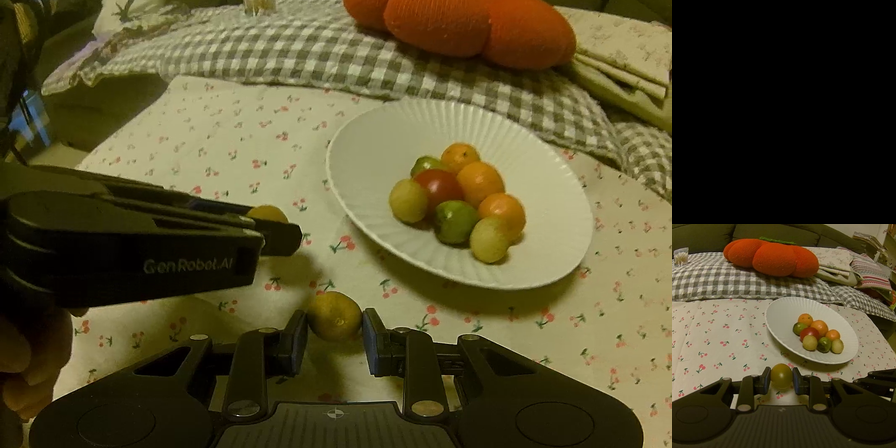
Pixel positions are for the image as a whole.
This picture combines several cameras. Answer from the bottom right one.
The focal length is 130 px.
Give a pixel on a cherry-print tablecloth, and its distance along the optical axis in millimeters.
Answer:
(697, 334), 216 millimeters

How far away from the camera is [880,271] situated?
0.560 meters

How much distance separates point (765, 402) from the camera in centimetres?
16.0

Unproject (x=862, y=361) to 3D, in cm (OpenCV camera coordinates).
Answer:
(19.1, 6.1, 26.7)

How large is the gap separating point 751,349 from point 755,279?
9.00 inches

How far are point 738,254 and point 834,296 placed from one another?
0.356m

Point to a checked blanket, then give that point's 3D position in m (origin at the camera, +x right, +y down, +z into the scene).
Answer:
(697, 280), at (-0.245, -0.159, 0.278)

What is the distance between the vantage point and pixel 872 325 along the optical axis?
409mm

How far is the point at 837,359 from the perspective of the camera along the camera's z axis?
20.6 centimetres

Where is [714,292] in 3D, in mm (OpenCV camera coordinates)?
(-187, -119, 297)

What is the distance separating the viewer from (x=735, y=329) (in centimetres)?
24.6

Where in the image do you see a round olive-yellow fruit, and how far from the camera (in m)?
[781,375], 0.140 m

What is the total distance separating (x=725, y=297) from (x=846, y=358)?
1.058 feet

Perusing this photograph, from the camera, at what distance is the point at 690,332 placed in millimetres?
214

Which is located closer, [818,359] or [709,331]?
[818,359]

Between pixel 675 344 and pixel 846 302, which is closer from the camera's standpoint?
pixel 675 344

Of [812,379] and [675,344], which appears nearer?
[812,379]

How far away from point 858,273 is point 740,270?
0.560 metres

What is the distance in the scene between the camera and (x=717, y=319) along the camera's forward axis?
0.849 ft

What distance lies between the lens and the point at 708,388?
0.076 meters
